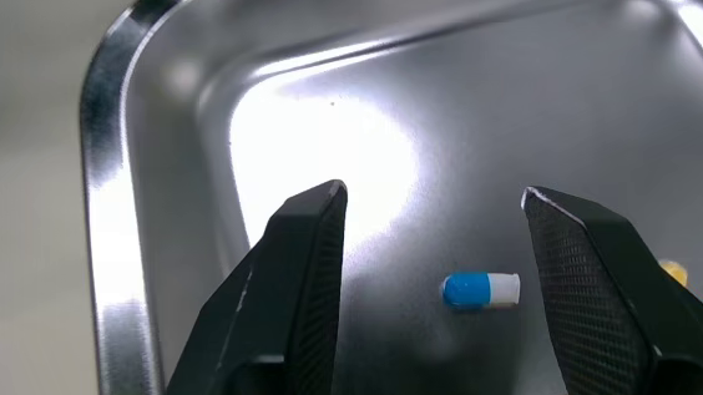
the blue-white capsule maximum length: 2 centimetres
